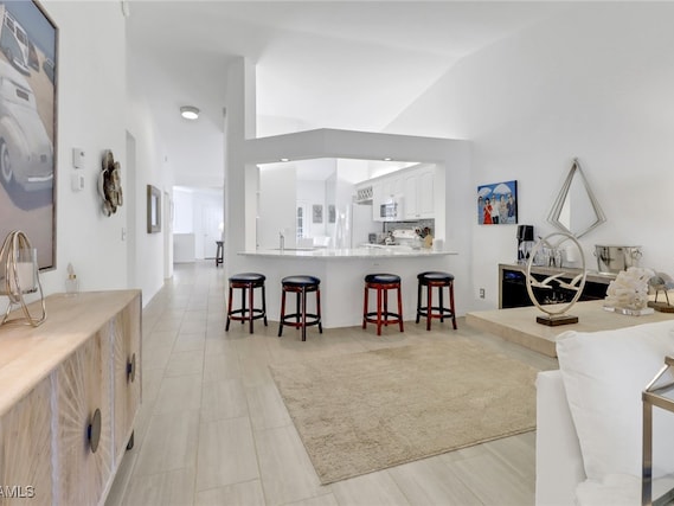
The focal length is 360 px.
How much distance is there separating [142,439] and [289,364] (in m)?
1.33

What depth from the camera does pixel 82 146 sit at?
213 cm

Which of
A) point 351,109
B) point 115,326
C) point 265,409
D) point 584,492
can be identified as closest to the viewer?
point 584,492

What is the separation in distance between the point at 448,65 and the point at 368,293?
3401mm

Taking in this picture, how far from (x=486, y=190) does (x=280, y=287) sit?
294 centimetres

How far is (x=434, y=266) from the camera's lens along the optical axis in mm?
4763

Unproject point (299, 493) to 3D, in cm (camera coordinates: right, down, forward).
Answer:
(-17, 109, 162)

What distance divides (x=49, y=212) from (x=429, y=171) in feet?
15.5

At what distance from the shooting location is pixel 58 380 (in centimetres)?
94

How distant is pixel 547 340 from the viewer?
1.40m

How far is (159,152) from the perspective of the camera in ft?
23.0

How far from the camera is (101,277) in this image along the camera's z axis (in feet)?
8.15

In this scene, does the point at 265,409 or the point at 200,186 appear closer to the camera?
the point at 265,409

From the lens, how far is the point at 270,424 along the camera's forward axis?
2.19 meters

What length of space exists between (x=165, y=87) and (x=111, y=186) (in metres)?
3.42

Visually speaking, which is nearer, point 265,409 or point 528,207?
point 265,409

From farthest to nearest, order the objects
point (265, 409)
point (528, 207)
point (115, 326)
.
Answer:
point (528, 207) → point (265, 409) → point (115, 326)

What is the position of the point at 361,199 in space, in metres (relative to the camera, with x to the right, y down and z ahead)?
(0.56, -1.22, 8.20)

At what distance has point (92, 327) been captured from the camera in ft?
4.07

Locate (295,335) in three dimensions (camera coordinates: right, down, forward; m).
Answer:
(-0.47, 0.93, 4.02)

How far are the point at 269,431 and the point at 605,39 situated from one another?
4321mm

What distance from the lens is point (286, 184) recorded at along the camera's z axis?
630cm

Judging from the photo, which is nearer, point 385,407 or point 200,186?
point 385,407
